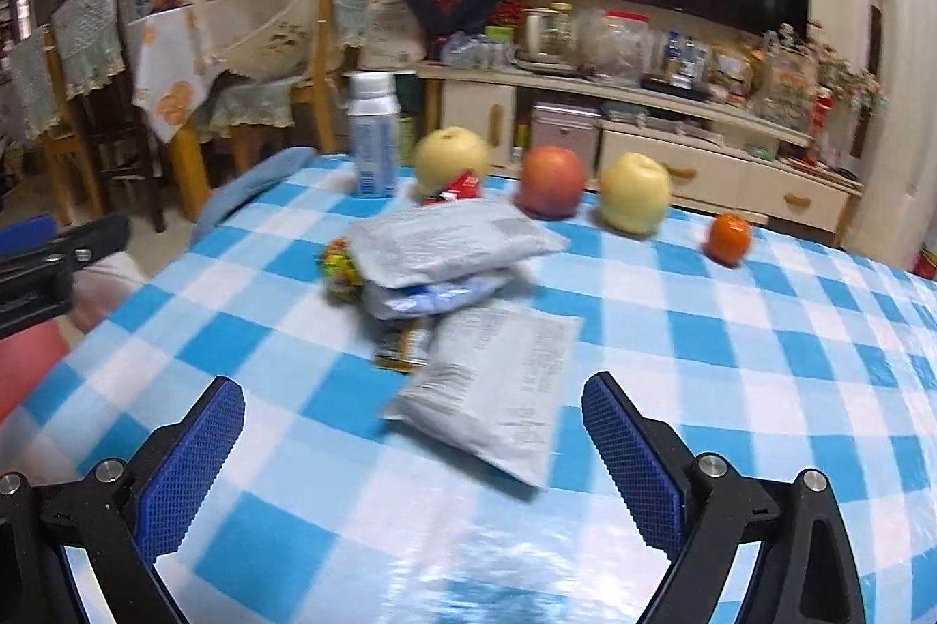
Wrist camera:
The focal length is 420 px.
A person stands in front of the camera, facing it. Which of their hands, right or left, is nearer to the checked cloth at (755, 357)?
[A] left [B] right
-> [A]
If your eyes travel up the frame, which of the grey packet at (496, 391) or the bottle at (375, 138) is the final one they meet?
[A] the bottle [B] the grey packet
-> [A]
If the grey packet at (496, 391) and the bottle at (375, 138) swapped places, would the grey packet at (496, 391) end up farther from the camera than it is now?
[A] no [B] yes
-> [B]
